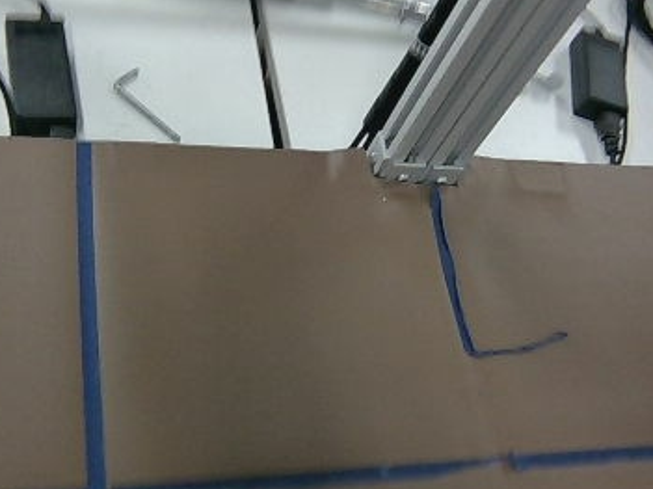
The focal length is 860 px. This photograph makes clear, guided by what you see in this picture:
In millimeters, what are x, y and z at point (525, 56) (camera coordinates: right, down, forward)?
(120, -114, 523)

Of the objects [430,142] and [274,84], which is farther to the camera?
[274,84]

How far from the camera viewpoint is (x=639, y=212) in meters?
0.695

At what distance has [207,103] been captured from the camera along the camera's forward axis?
711mm

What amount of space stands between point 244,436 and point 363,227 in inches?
6.87

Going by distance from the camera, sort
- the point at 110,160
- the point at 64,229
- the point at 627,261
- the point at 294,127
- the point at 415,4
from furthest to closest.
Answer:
the point at 415,4 > the point at 294,127 > the point at 627,261 > the point at 110,160 > the point at 64,229

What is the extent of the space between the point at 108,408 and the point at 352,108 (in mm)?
377

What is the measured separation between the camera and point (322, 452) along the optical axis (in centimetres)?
51.1

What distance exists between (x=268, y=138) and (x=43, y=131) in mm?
181

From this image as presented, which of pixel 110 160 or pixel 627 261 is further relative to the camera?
pixel 627 261

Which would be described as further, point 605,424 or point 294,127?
point 294,127

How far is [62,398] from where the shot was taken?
0.479m

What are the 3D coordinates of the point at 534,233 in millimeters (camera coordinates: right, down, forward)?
(156, -9, 650)

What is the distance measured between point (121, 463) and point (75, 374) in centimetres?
5.8

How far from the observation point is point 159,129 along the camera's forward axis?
2.232 feet

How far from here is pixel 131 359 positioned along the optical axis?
50.3 centimetres

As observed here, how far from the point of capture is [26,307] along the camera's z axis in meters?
0.498

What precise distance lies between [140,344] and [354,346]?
0.135 metres

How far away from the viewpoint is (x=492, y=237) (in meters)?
0.634

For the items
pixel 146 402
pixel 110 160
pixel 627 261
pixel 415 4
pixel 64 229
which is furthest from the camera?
pixel 415 4

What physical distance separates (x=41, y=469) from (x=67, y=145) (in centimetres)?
21.2

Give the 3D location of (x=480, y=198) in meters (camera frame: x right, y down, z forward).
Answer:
(0.116, -0.035, 0.650)

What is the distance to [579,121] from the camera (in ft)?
2.778
